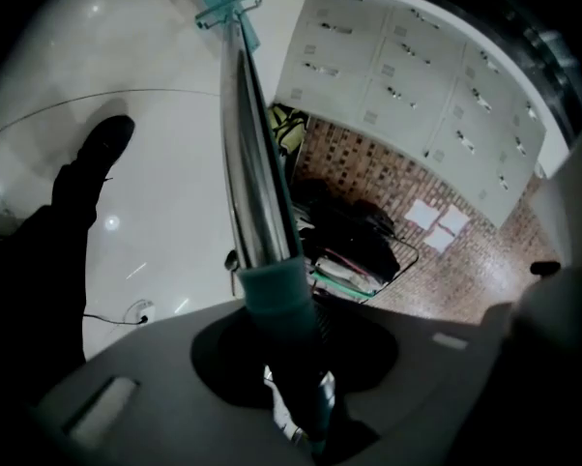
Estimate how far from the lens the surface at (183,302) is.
The camera is 802mm from the surface at (183,302).
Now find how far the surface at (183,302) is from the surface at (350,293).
They're about 1323mm apart.
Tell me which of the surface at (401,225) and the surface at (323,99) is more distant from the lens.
I think the surface at (401,225).
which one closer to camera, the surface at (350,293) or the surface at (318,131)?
The surface at (318,131) is closest.
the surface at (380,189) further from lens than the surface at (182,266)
Yes
